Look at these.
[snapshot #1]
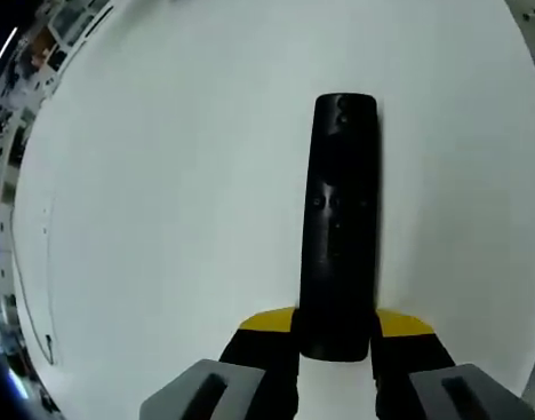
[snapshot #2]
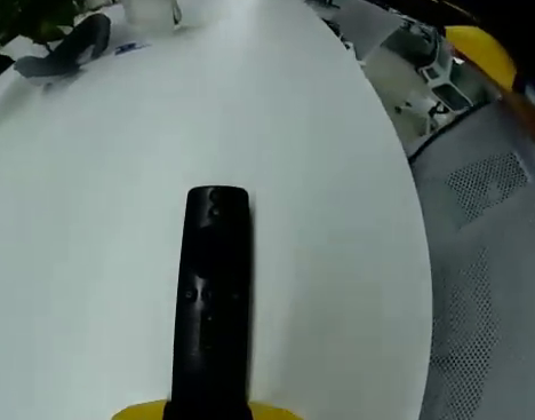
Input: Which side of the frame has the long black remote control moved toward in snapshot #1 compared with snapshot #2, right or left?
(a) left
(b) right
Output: (b)
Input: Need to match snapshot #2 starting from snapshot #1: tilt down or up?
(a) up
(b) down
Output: (a)
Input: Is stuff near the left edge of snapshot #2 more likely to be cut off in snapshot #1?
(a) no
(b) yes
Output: (a)
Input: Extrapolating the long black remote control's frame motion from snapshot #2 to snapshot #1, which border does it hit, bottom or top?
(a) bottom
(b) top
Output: (b)
